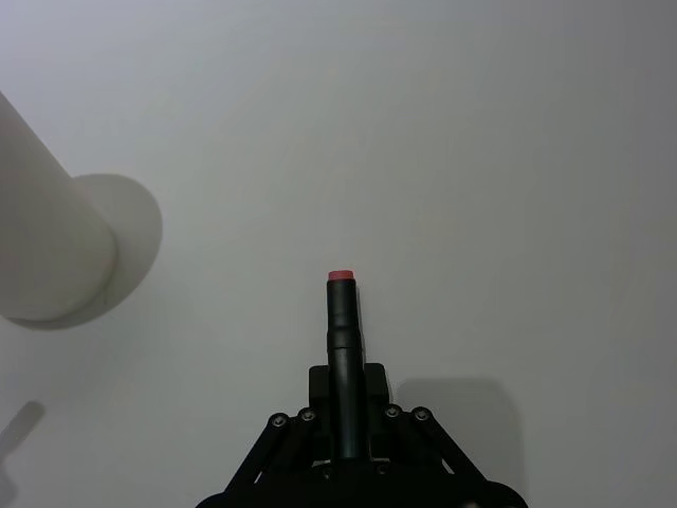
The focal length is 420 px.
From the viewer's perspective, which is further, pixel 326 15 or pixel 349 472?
pixel 326 15

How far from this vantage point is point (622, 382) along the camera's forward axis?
0.601 ft

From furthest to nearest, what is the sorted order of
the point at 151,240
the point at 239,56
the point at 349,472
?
the point at 239,56
the point at 151,240
the point at 349,472

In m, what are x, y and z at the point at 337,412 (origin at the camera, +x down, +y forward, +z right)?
(0.057, 0.149, 0.001)

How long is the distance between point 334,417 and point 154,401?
0.302ft

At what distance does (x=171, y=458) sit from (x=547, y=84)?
11.55 inches

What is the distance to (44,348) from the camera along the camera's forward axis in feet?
0.661

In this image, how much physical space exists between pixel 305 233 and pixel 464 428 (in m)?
0.121

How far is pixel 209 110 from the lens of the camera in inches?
10.38

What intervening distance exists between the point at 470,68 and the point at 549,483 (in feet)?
0.774

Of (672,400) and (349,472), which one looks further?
(672,400)

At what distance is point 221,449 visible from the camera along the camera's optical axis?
180 millimetres

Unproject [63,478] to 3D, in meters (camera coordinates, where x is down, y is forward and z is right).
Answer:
(0.096, 0.177, -0.117)

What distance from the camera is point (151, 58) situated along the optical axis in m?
0.287

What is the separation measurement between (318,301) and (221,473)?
0.283 feet

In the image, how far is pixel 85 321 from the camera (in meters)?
0.206

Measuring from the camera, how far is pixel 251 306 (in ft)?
0.677

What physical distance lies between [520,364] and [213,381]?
0.141 metres

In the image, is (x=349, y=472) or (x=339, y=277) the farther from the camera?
(x=339, y=277)

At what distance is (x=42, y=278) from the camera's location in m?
0.176

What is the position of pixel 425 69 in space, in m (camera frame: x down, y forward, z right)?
(-0.120, 0.270, 0.059)

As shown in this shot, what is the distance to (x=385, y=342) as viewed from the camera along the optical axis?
19.6cm

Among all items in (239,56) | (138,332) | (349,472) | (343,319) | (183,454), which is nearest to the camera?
(349,472)
